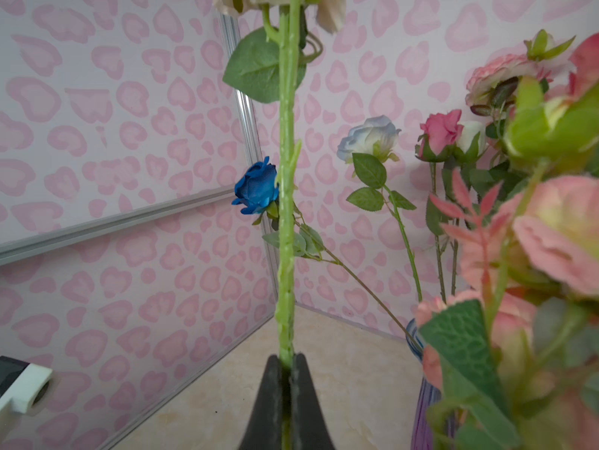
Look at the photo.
* **depth of the spot at (x=77, y=103):** 0.47 meters
* **the spot at (x=550, y=336)/the spot at (x=194, y=245) closer to camera:** the spot at (x=550, y=336)
* **the spot at (x=328, y=149) depth from viewpoint:** 0.65 meters
* **depth at the spot at (x=210, y=335):** 0.72 meters
* **the spot at (x=547, y=267) depth (from camera):** 0.09 meters
* **camera range to the spot at (x=172, y=123):** 0.61 meters
